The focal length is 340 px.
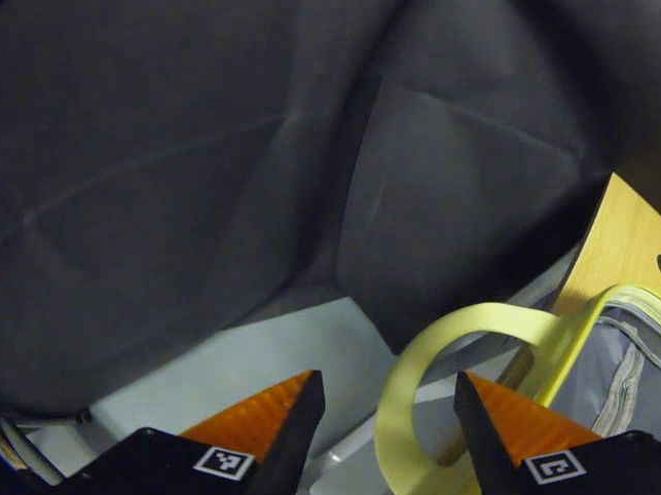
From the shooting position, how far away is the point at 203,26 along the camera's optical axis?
23.7 centimetres

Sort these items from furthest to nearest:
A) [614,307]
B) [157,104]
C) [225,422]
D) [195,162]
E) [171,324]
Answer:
[171,324]
[195,162]
[157,104]
[614,307]
[225,422]

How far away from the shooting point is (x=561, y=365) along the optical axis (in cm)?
12.1

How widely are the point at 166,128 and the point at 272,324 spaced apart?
66.6cm

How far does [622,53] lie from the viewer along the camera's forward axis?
0.229 metres

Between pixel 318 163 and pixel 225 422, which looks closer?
pixel 225 422

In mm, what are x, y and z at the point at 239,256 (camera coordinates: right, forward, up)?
(-163, 567, -18)

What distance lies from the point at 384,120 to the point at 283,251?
1.099ft

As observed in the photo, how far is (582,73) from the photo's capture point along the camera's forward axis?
1.008 ft

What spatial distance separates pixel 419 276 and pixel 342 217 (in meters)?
0.233

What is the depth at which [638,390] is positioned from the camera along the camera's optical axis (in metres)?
0.140

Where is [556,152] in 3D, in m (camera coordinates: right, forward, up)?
(0.369, 0.431, 0.182)

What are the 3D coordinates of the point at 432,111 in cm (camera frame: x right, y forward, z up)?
(15.9, 47.8, 25.5)

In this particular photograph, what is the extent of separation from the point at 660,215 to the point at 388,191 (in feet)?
1.693

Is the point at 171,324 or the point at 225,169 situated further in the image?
the point at 171,324

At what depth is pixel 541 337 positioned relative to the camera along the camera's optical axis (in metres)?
0.152

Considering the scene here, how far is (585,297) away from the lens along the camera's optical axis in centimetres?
23.3

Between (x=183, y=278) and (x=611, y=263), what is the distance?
611 millimetres

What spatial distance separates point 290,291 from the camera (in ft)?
2.658

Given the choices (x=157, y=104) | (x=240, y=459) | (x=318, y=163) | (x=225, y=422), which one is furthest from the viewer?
(x=318, y=163)

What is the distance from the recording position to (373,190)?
630 millimetres

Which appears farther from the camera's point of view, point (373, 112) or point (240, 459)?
point (373, 112)

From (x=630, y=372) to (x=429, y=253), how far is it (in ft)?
1.746
